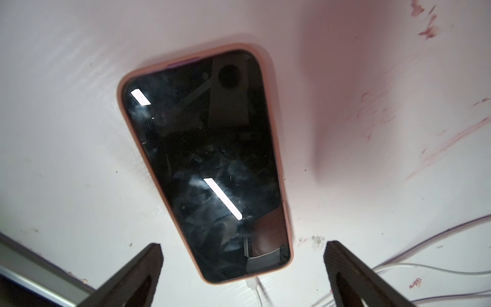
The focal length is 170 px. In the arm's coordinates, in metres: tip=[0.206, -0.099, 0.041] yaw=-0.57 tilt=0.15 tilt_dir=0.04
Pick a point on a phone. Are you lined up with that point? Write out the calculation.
Phone: at (210, 164)
Going straight down, the gripper lands at: (239, 216)
Error right in the image ~ -0.017 m
Error up in the image ~ 0.038 m
Image right, in the arm's axes = (cos(yaw), sin(yaw)) = (cos(-0.57), sin(-0.57)) = (0.842, -0.540)
Image up, in the arm's axes = (-sin(yaw), cos(yaw)) = (0.540, 0.842)
Move = error right * image right + error up * image up = -0.017 * (0.842, -0.540) + 0.038 * (0.540, 0.842) = (0.006, 0.041) m
New position = tip + move = (0.206, -0.099) + (0.006, 0.041) = (0.212, -0.058) m
Length of the move = sqrt(0.006**2 + 0.041**2) = 0.041 m
Lined up (within 0.02 m)? 0.041 >= 0.02, so no
